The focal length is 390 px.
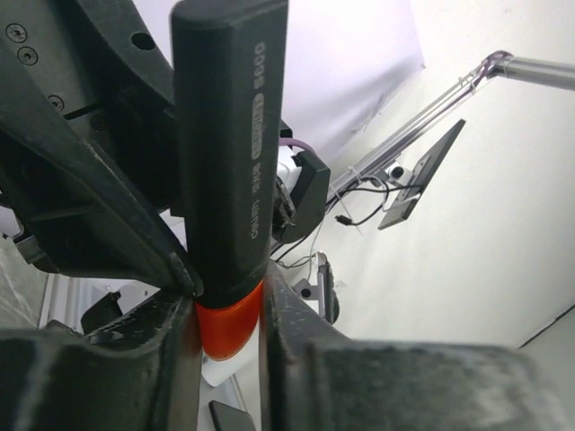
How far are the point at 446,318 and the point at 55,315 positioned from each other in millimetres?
1684

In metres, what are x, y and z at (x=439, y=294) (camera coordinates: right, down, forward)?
(0.627, 0.330, 1.671)

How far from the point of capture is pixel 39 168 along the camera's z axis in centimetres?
12.0

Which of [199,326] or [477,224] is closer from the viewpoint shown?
[199,326]

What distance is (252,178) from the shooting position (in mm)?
94

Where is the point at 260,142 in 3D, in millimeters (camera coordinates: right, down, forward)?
(-7, -17, 91)

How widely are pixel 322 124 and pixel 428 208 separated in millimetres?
617

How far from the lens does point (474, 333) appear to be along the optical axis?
203.1 centimetres

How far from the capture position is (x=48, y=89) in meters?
0.13

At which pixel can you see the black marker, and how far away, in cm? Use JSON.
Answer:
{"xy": [225, 143], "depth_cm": 8.5}

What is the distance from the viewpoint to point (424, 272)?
152.5 centimetres

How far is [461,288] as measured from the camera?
171.4cm

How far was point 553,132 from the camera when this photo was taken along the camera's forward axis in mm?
1388

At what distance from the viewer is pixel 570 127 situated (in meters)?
1.41

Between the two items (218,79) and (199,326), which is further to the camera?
(199,326)

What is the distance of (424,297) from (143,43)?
1.66m

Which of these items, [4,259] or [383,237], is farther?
[383,237]

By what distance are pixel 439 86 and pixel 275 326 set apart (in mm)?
1084
